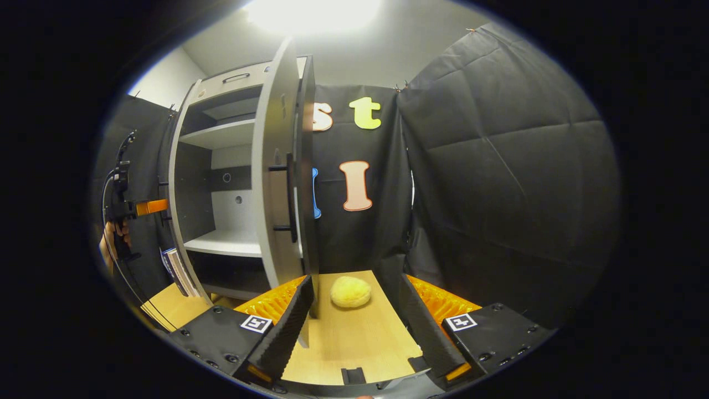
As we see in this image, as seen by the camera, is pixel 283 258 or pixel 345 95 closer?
pixel 283 258

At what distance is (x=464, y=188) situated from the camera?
1.879 ft

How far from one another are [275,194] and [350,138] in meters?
0.805

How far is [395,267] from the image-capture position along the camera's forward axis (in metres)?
0.984

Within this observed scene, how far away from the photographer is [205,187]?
1.775 ft

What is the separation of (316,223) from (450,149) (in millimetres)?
765

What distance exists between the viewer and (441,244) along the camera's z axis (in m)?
0.748

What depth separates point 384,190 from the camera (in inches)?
39.41

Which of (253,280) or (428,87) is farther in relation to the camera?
(428,87)

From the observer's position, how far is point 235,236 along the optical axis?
558 mm

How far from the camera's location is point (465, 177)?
0.564 metres

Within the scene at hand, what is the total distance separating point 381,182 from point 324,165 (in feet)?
1.126

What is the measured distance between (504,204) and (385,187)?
67.4 cm

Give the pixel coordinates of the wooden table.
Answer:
[354,343]

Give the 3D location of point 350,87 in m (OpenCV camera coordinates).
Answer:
(-0.031, -0.865, 0.930)

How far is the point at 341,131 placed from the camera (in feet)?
3.051

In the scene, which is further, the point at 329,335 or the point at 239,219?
the point at 239,219

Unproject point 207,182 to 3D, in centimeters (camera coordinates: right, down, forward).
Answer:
(-63.6, -10.4, 55.6)
